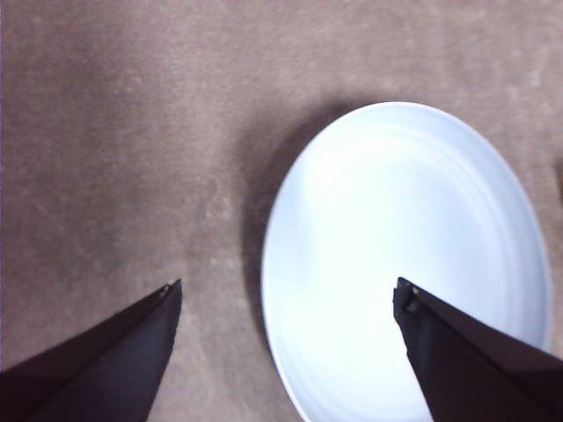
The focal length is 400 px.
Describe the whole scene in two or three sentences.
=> A plain white, rounded dish that looks like a plate rests on a brownish surface. Two dark gripper fingers reach in from the lower left and lower right, with the right one in front of the dish. A small dark object is partly visible at the right edge.
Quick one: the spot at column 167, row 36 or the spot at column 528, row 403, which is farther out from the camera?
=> The spot at column 167, row 36.
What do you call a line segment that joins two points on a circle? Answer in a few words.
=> A chord
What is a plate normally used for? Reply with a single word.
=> Serving
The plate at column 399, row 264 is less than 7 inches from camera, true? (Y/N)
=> N.
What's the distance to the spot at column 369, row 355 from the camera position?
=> 8.7 inches.
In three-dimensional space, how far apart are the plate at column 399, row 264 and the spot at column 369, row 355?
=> 2.2 inches.
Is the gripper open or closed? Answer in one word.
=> Open
